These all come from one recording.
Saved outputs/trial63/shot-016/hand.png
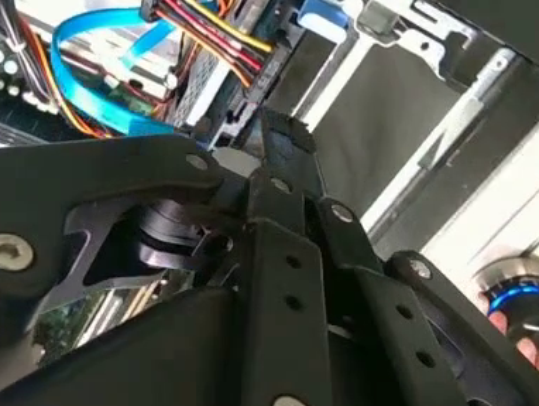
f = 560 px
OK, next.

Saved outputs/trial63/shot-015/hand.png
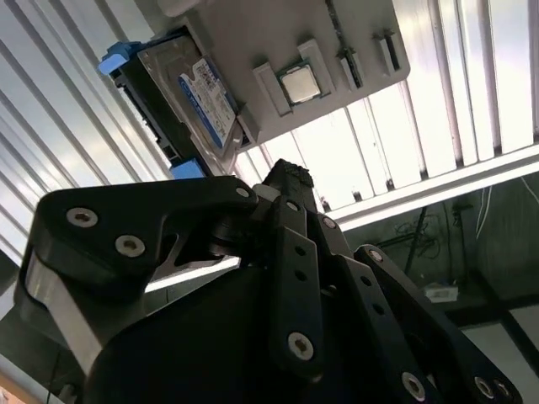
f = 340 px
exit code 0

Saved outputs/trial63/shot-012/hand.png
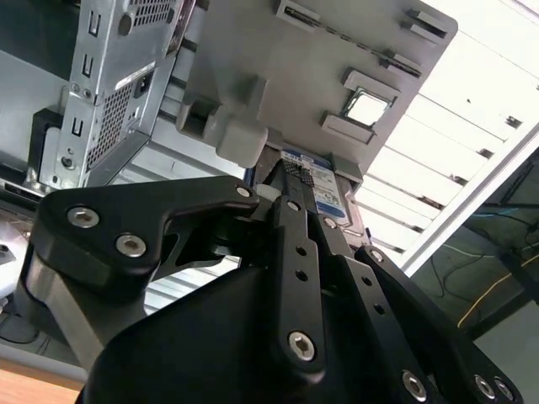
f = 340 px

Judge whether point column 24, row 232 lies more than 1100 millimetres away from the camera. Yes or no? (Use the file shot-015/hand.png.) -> no
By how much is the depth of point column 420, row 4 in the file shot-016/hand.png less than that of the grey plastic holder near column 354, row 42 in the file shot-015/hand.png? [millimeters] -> 134
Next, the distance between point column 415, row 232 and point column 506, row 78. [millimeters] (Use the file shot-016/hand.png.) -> 67
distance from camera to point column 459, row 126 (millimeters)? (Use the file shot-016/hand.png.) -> 204
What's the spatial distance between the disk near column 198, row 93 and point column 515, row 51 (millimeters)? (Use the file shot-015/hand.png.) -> 303
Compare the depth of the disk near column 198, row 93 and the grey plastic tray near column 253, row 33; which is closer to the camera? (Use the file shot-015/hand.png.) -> disk
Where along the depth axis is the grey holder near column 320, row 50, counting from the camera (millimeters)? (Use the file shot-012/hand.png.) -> 317
